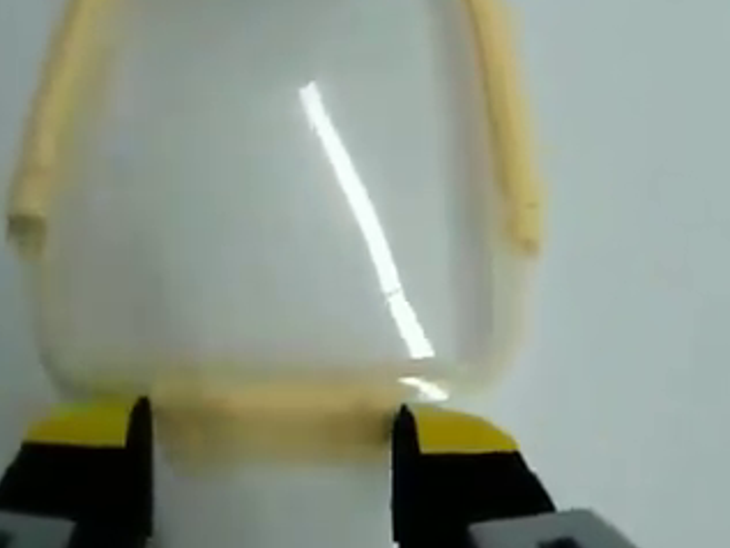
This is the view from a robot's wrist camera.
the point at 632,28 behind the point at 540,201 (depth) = 1.3 inches
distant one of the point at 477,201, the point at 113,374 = the point at 477,201
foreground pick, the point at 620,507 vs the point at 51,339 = the point at 51,339
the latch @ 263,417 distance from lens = 4.9 inches
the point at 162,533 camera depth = 4.5 inches
